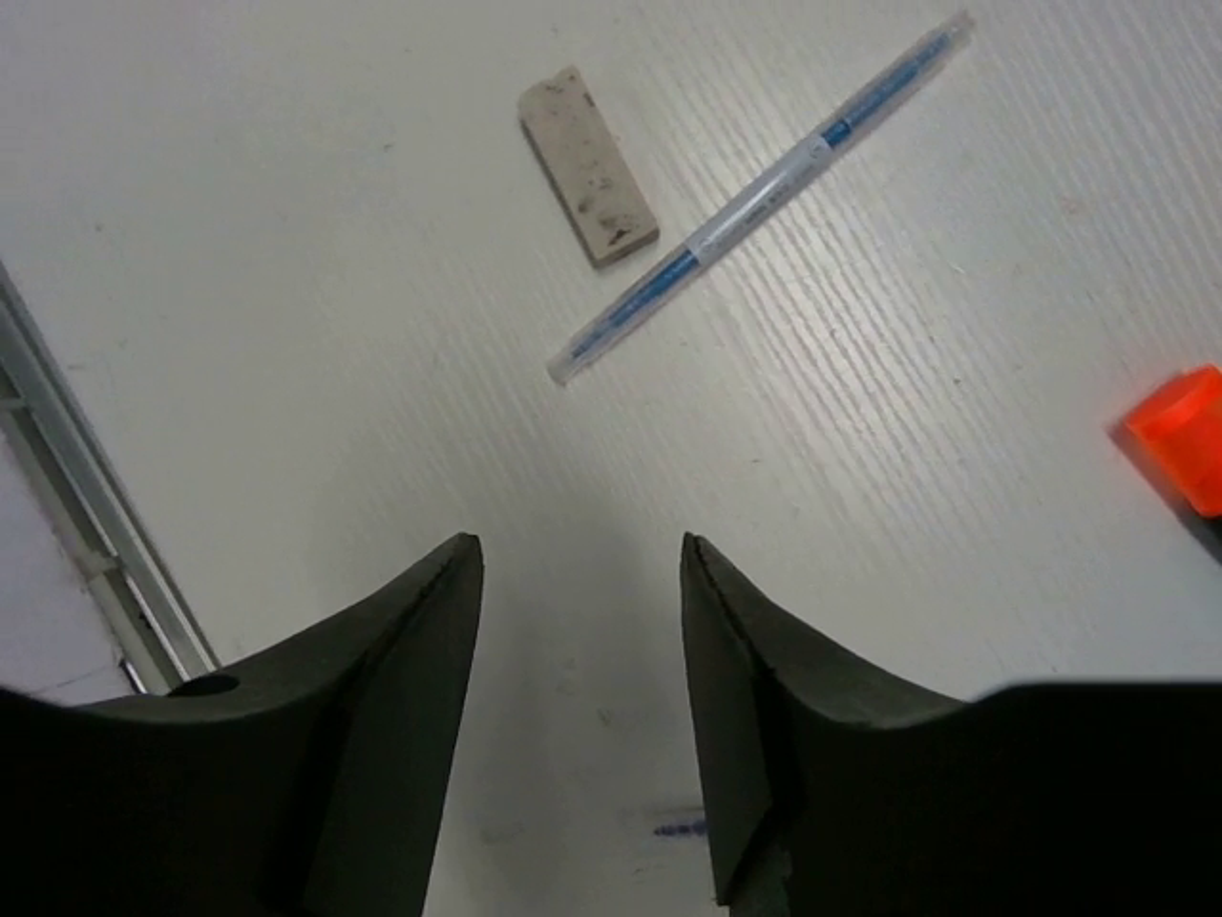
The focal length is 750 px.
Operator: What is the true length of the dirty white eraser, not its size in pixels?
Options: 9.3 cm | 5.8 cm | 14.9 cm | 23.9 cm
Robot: 5.8 cm
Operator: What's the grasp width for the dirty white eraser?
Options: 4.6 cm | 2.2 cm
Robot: 2.2 cm
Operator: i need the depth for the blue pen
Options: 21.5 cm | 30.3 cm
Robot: 21.5 cm
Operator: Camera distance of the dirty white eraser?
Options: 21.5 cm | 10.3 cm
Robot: 21.5 cm
